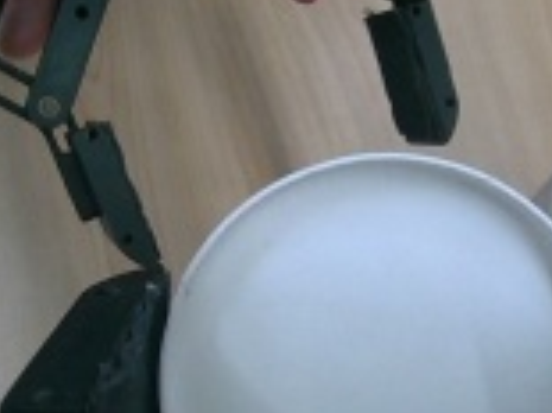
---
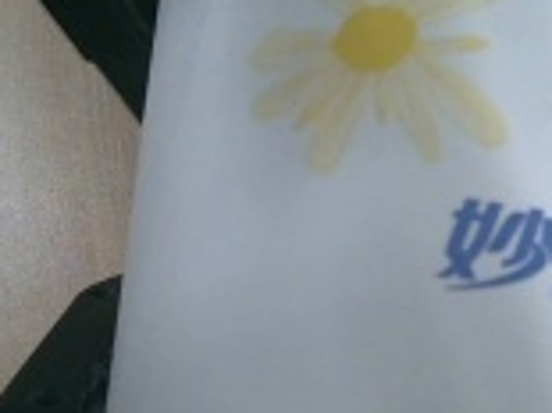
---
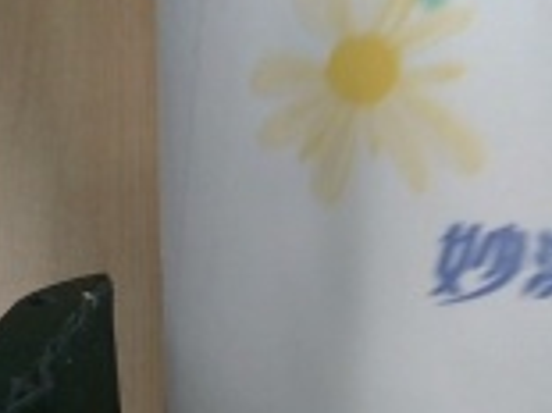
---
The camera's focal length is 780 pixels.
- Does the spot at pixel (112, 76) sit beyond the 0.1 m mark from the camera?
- Yes.
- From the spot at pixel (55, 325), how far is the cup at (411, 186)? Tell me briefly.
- Around 0.043 m, point to point.
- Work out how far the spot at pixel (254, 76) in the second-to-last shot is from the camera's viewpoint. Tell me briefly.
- 0.063 m, roughly.
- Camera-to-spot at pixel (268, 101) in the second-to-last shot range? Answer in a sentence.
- The spot at pixel (268, 101) in the second-to-last shot sits about 0.061 m away.
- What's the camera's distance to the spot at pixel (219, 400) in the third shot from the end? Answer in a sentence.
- That's 0.087 m.
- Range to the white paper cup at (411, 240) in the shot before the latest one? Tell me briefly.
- 0.055 m from the camera.
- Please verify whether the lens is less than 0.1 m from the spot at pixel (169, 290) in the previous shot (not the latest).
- Yes.
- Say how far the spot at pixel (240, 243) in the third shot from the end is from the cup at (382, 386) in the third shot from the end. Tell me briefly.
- approx 0.023 m
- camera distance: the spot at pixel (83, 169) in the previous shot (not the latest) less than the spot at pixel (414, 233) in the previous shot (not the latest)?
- No.
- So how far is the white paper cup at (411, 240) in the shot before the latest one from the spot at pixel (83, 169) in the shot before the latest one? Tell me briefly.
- Best guess: 0.133 m.
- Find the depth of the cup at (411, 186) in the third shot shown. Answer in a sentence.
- It's 0.089 m away.
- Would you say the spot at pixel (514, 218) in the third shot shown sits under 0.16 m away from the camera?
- Yes.
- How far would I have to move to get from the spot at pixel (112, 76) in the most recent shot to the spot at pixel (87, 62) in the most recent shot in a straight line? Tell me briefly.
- Looks like 0.009 m.
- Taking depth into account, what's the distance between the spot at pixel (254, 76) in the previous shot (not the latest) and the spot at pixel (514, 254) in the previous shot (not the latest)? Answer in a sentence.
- It comes to 0.025 m.
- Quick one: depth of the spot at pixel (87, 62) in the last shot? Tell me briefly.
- 0.220 m or so.
